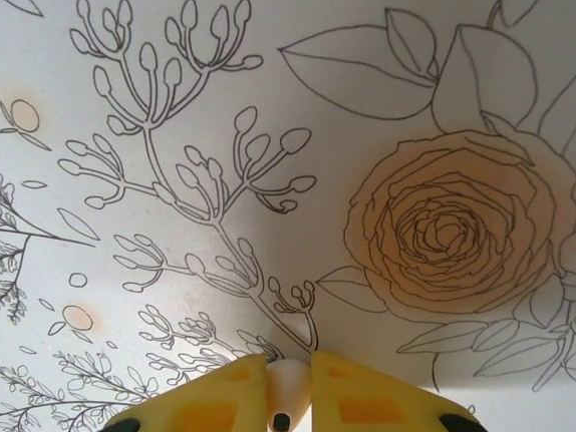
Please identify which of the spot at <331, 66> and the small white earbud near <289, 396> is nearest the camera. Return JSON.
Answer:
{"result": "spot at <331, 66>"}
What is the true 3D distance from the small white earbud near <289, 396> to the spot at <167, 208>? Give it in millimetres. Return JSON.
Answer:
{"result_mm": 50}
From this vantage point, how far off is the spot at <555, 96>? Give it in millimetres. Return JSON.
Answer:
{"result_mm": 60}
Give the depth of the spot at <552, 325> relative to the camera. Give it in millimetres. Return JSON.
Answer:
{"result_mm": 77}
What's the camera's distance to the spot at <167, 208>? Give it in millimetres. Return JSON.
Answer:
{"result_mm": 84}
